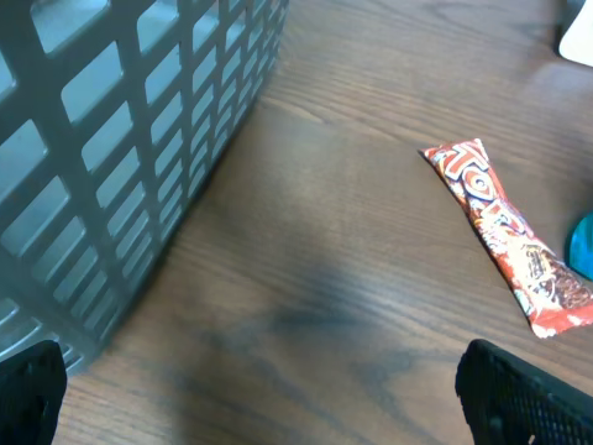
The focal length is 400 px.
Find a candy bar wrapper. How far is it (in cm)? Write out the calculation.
Position in the image: (560, 304)
Edge pixels: (437, 147), (577, 326)
Apparent span = √((577 - 437)² + (326 - 147)²) = 227 px
True span ≈ 16.6 cm
Distance = focal length · true span / apparent span = 400 · 16.6 / 227 = 29.3 cm
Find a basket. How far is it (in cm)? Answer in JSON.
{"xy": [51, 110], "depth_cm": 11.4}
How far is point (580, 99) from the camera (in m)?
0.414
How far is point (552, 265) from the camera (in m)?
0.280
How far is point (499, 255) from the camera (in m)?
0.294
